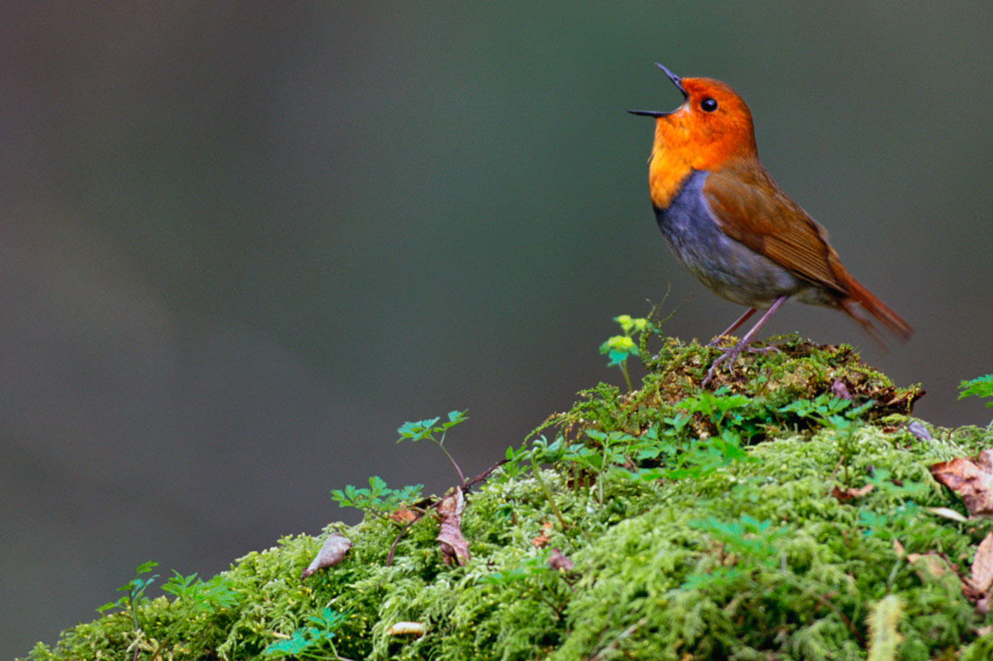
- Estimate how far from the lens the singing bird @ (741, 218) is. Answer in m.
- 0.453 metres.
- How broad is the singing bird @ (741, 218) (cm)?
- 4.9 centimetres.
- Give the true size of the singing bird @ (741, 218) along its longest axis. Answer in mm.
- 147 millimetres.
